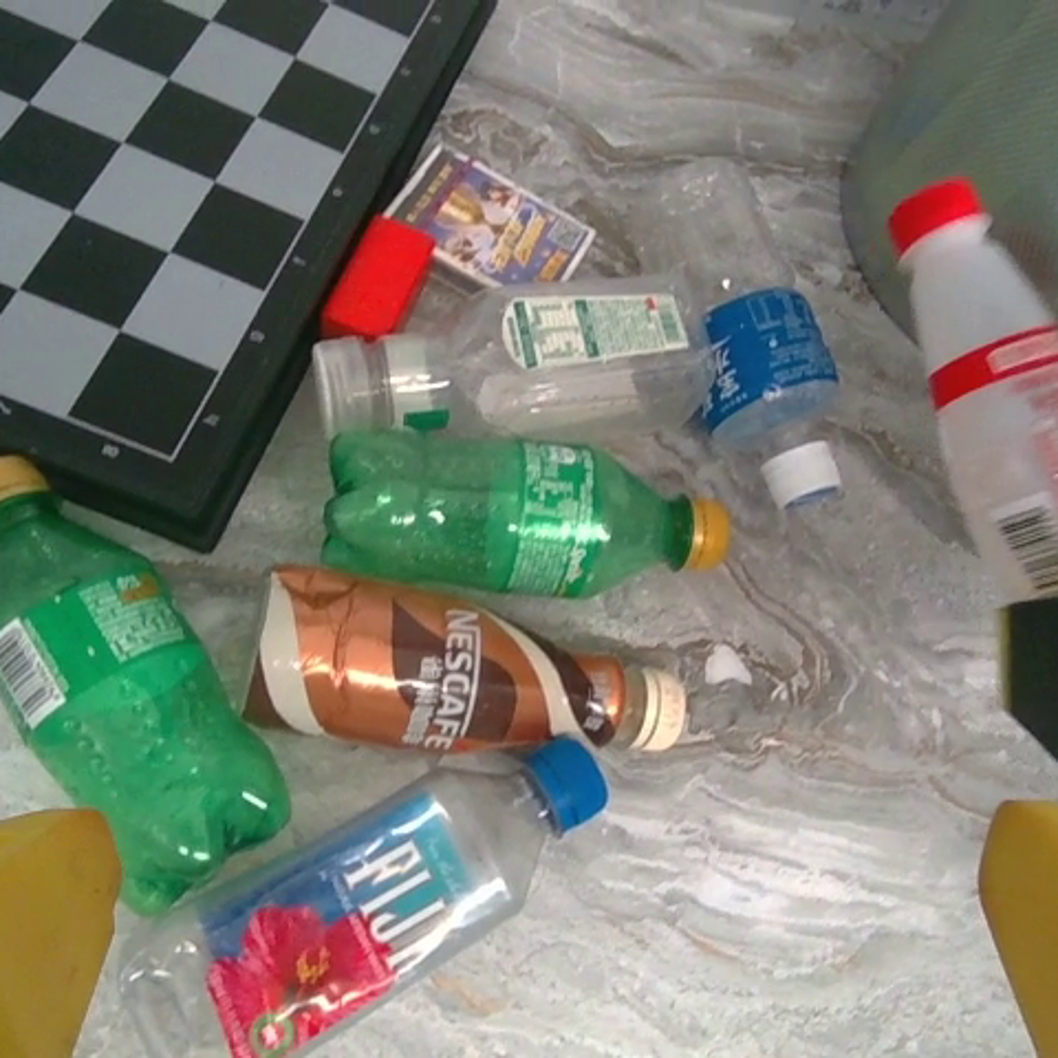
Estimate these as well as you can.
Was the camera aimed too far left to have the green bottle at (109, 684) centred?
no
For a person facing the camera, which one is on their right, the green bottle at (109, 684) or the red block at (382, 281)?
the green bottle
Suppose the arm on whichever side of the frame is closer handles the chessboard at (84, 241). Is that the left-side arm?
yes
